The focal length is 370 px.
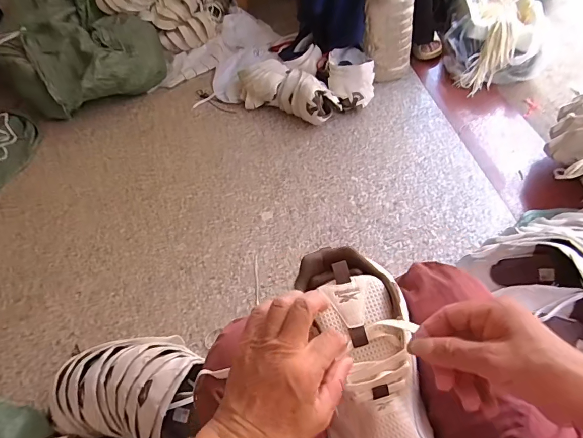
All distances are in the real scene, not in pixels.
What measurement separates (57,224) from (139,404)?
72.3 cm

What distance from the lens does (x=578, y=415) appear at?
23.5 centimetres

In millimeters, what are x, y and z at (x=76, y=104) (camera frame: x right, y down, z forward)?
(-784, -419, 1359)

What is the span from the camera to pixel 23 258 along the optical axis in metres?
1.047

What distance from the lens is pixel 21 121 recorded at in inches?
57.01

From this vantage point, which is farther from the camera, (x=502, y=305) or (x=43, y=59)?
(x=43, y=59)

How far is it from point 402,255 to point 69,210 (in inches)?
39.34

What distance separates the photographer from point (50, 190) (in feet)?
4.000

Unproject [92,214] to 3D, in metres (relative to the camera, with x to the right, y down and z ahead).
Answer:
(-0.607, -0.013, 1.136)

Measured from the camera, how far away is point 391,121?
4.079ft

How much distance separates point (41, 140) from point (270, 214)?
38.29 inches

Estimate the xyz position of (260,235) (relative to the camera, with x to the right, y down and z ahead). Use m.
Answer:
(-0.085, 0.045, 1.016)

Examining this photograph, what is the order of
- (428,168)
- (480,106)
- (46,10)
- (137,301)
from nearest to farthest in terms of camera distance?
1. (137,301)
2. (428,168)
3. (480,106)
4. (46,10)

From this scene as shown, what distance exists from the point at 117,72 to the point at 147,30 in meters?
0.291

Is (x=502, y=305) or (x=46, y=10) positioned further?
(x=46, y=10)

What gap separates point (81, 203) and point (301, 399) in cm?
113.5

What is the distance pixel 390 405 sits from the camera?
34.1cm

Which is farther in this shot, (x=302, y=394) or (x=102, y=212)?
(x=102, y=212)

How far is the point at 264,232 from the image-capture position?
1.020m

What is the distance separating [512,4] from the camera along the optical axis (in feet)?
4.633

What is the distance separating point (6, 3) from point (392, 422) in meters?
2.208

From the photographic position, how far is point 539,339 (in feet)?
0.841

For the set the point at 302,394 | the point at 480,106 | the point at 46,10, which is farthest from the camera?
the point at 46,10
